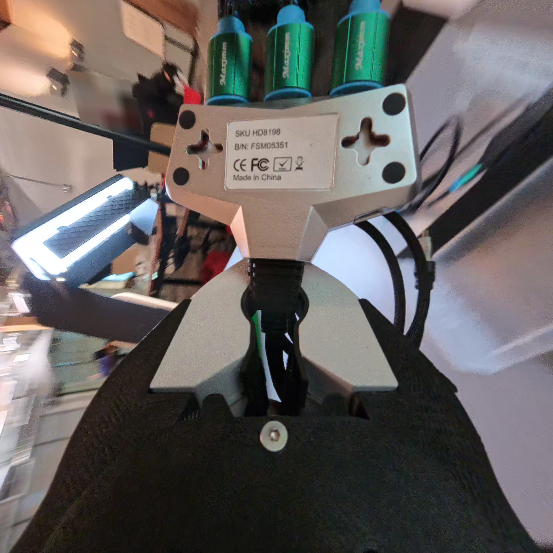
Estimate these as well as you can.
(1) Estimate depth: pixel (x=549, y=75).
A) 0.252 m B) 0.407 m
Solution: A) 0.252 m
(2) Pixel (x=64, y=446) or pixel (x=269, y=287): which one is farther away from the camera?
A) pixel (x=64, y=446) B) pixel (x=269, y=287)
Solution: A) pixel (x=64, y=446)
(3) how far away is pixel (x=403, y=480) from the camera in this shot
A) 0.079 m B) 0.043 m
Solution: B) 0.043 m
(4) the camera and pixel (x=110, y=155) more than 9 m apart?
A) Yes B) No
Solution: B) No
(5) Determine whether pixel (x=189, y=181) is positioned at a distance of less than 0.2 m from the camera.
A) Yes B) No
Solution: A) Yes
(6) So is pixel (x=415, y=178) further from the camera than 0.04 m, would you say?
A) Yes B) No
Solution: A) Yes
